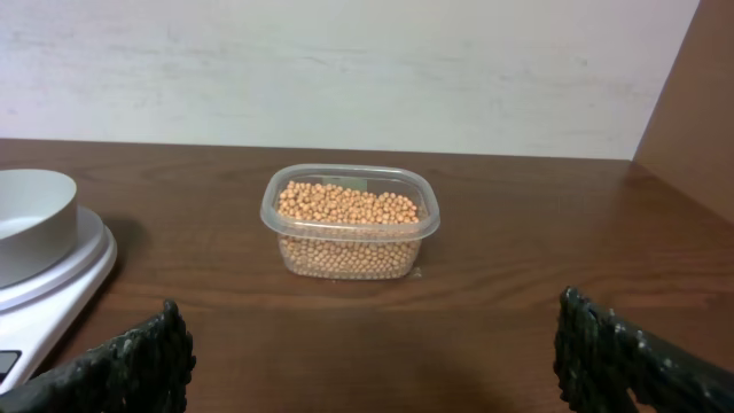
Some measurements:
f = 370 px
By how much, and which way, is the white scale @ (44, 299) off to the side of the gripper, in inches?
left by 9.4
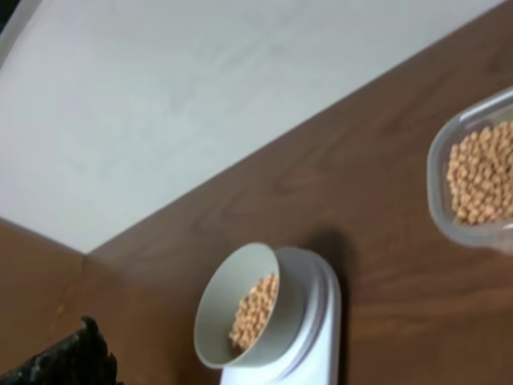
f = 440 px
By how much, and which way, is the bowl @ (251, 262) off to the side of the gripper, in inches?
left by 2.7
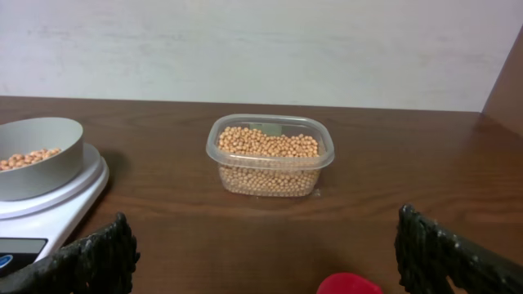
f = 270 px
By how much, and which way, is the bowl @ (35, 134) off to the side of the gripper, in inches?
left by 11.3
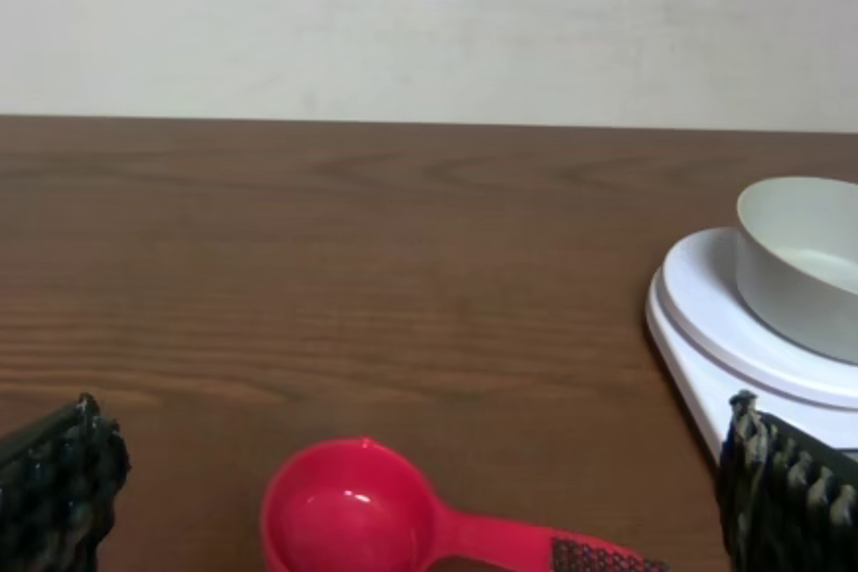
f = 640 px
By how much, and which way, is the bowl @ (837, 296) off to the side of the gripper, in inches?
right by 7.0
